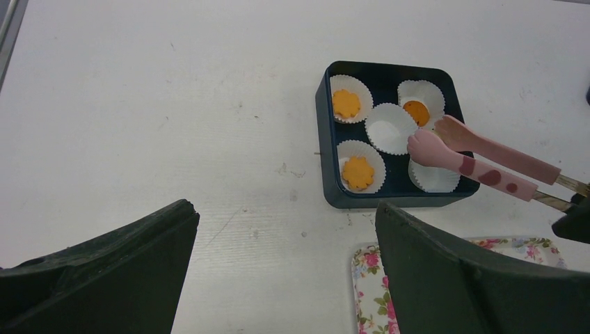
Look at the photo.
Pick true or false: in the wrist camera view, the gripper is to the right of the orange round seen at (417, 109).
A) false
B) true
A)
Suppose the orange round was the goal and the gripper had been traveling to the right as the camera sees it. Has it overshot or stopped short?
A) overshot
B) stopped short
B)
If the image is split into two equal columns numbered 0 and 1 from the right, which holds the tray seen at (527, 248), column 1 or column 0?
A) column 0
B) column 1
A)
